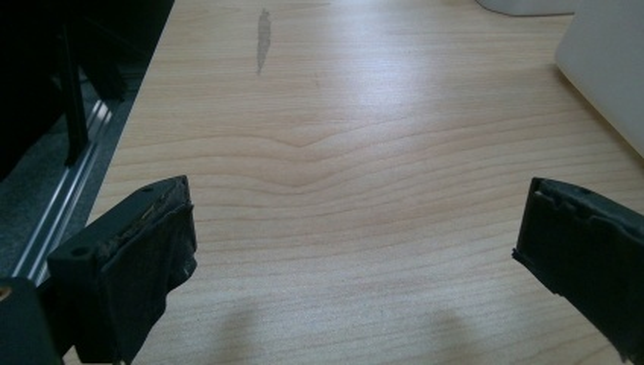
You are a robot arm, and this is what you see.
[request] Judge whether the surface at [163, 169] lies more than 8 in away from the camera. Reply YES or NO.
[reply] NO
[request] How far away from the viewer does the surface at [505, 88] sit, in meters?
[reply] 0.195 m
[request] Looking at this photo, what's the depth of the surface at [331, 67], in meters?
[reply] 0.208 m
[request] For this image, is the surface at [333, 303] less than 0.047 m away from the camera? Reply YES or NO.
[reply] NO
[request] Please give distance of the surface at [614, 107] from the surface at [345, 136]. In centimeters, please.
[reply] 13.7 cm
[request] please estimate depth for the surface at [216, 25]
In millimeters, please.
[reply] 244 mm
